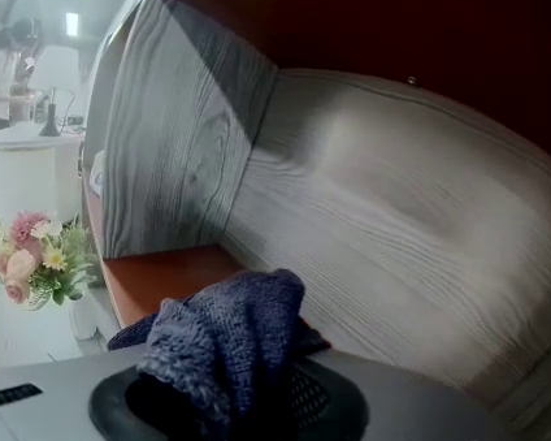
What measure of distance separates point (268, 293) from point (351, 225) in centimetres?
9.4

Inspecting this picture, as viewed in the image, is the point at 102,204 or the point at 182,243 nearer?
the point at 102,204

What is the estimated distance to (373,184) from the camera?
0.139m

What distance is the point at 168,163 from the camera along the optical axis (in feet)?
0.448

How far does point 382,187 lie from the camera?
13.5 centimetres

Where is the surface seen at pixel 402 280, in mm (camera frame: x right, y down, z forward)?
(90, 40, 127)

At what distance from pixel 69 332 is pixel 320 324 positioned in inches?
20.33

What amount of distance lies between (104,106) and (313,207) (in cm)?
41.9

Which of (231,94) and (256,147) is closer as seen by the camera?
(231,94)

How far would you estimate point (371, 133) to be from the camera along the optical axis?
0.451 feet

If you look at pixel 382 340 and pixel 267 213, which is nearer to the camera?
pixel 382 340

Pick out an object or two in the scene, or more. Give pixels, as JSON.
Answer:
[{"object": "dark blue knitted cloth", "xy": [222, 345]}]

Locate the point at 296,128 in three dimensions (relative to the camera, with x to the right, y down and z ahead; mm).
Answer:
(21, -82, 171)

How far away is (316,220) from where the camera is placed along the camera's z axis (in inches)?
6.45

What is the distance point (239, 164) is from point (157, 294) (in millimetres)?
143

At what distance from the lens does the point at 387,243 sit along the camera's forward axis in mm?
134

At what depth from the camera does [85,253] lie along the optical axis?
207 mm

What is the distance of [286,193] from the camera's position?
0.180 m
